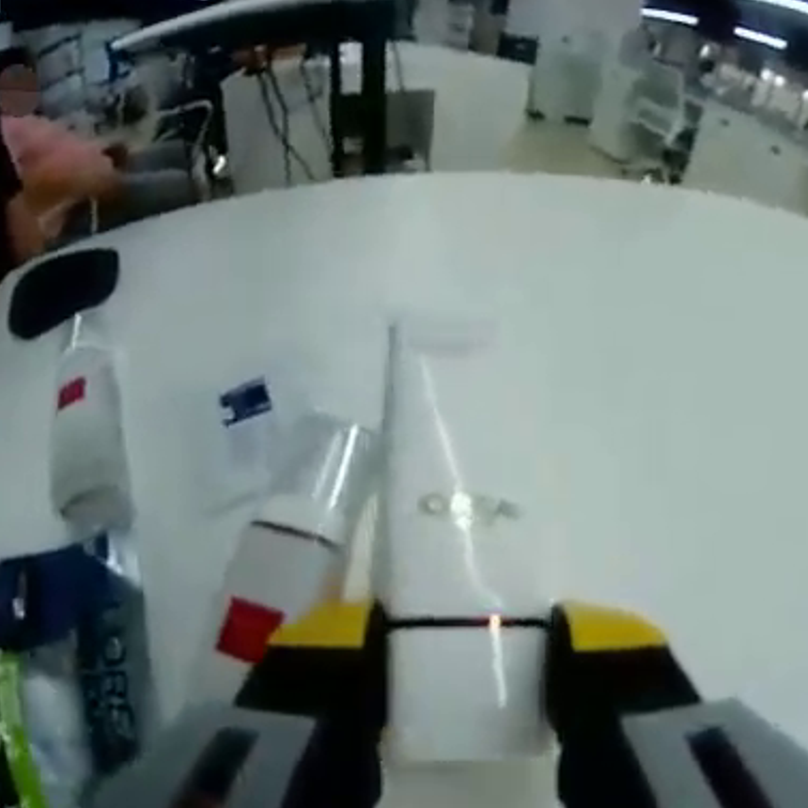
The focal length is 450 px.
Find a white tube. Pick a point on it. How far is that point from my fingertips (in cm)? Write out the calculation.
Where the fingertips would meet: at (503, 594), depth ≈ 12.8 cm
White tube: at (460, 588), depth ≈ 10.5 cm
Ahead = object depth − fingertip depth = 10.5 − 12.8 = -2.3 cm
Right of the fingertips ≈ -1.3 cm
Down from the fingertips ≈ -1.2 cm
Straight-line distance = √(ahead² + right² + down²) = √((-2.3)² + (-1.3)² + (-1.2)²) = 2.9 cm
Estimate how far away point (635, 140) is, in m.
2.747
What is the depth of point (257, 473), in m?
0.150
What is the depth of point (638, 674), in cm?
7.0
